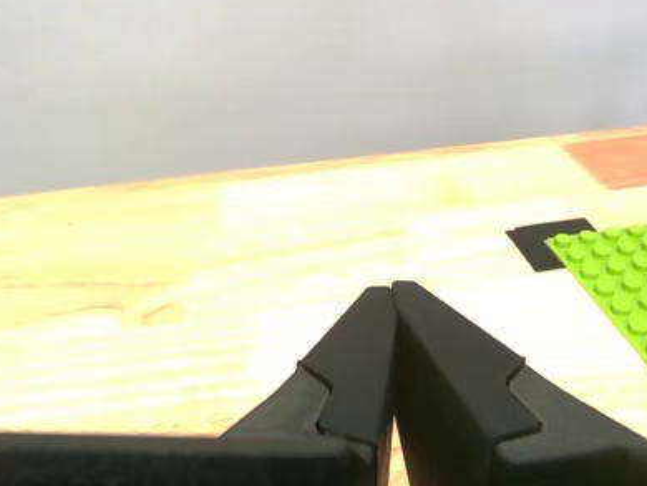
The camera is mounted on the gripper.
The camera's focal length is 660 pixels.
> What's the camera depth reading for the surface at x=342, y=294? Answer in a sentence.
The scene depth at the surface at x=342, y=294 is 36.6 cm.
> What's the camera depth reading for the surface at x=77, y=226? Answer in a sentence.
The scene depth at the surface at x=77, y=226 is 44.0 cm.
> What's the camera depth reading for the surface at x=530, y=224? Answer in a sentence.
The scene depth at the surface at x=530, y=224 is 41.8 cm.
